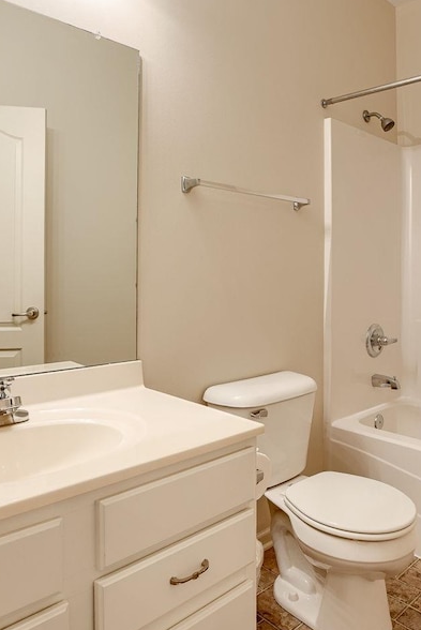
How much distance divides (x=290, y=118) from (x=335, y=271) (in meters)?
0.71

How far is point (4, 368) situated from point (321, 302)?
54.7 inches

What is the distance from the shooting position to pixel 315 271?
86.3 inches

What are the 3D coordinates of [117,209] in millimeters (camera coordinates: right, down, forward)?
(-277, -322, 1495)

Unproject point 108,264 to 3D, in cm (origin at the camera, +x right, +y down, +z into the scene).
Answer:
(-30, -16, 150)

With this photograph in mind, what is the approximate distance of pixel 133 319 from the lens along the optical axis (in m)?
1.56

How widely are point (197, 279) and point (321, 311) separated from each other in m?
0.76

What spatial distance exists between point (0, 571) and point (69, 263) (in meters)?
0.82

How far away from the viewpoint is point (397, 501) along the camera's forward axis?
158 centimetres

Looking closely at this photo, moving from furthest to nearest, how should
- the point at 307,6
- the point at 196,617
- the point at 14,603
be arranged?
the point at 307,6 → the point at 196,617 → the point at 14,603

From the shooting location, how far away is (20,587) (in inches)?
33.2

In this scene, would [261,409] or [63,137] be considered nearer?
[63,137]

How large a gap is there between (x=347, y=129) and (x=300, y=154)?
0.38 meters

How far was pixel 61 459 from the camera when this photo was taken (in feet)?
3.97

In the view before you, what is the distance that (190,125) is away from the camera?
1.66 metres

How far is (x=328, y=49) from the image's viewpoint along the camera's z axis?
215 centimetres

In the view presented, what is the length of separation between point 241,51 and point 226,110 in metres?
0.26

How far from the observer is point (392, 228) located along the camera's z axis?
2602 millimetres

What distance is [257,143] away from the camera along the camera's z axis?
6.21 ft

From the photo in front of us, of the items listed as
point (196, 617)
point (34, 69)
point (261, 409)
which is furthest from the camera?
point (261, 409)

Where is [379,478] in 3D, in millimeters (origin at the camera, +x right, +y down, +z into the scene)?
(716, 679, 2106)

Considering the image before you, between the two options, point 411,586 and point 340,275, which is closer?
point 411,586
